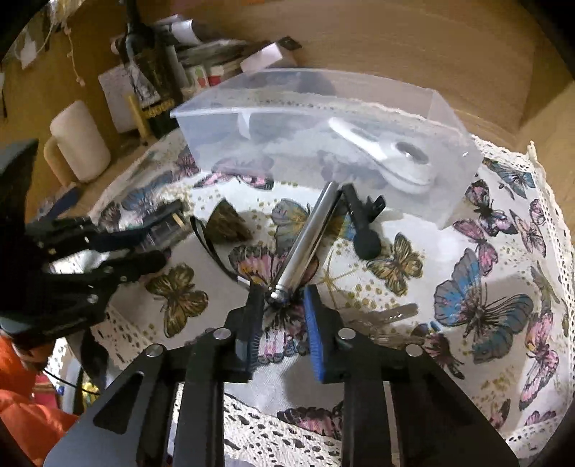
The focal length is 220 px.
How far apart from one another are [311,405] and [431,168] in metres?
0.164

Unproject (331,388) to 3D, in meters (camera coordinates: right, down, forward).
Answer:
(0.027, 0.082, 0.098)

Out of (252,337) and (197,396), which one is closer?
(197,396)

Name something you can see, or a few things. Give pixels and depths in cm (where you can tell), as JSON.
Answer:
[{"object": "silver metal tube", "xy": [306, 241], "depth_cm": 14.5}, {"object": "cream mug", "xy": [79, 147]}, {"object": "key", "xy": [392, 313], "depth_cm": 12.1}]

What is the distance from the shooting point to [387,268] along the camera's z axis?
0.453 ft

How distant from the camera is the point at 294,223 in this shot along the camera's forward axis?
0.551 ft

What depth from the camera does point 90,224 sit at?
0.140 meters

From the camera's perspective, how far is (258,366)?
0.111 metres

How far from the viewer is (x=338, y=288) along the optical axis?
135 millimetres

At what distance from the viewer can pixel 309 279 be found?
14.1 cm

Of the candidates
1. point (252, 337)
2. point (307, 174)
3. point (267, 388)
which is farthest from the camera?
point (307, 174)

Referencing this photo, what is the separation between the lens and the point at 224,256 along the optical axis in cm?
15.8

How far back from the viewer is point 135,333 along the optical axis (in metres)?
0.123

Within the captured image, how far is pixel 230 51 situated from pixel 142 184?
9.56 inches

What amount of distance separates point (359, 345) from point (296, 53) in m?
0.425

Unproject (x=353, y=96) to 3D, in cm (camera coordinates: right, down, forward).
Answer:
(9.9, -19.6, 25.1)

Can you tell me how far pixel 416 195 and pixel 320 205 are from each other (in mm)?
77

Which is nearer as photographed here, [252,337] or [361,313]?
[252,337]
